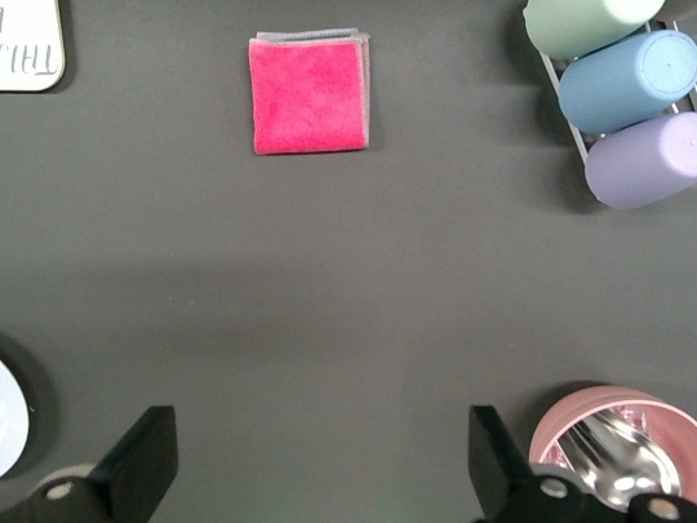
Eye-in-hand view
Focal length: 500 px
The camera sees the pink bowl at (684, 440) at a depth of 55.4 centimeters.
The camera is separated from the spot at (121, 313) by 59.4 centimeters.
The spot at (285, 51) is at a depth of 49.8 centimeters.
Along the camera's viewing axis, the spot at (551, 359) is 59.8 centimeters out.
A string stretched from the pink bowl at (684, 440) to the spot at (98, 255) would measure 69.3 centimeters.
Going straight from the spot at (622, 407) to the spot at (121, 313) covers 58.7 centimeters.
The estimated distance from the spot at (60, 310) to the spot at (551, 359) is 59.0 centimeters.
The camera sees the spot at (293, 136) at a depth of 51.9 centimeters.
